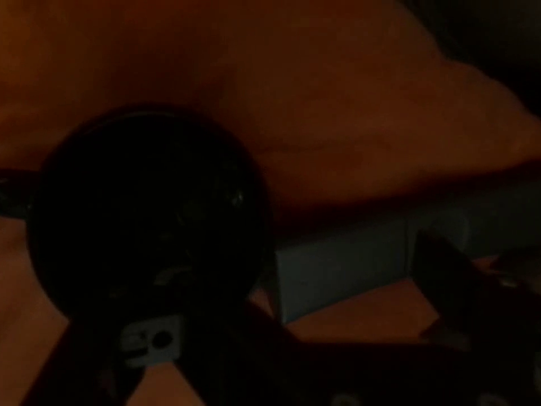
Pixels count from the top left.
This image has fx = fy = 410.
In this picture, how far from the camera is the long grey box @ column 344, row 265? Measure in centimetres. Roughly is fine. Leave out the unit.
22

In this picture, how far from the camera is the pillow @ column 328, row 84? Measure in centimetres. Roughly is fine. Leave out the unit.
21

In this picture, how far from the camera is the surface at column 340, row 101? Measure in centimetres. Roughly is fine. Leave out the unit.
21

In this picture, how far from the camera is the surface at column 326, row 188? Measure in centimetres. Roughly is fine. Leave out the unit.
22

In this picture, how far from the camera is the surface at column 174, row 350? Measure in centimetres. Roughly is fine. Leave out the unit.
12

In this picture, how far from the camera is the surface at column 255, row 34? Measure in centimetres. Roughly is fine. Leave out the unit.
20

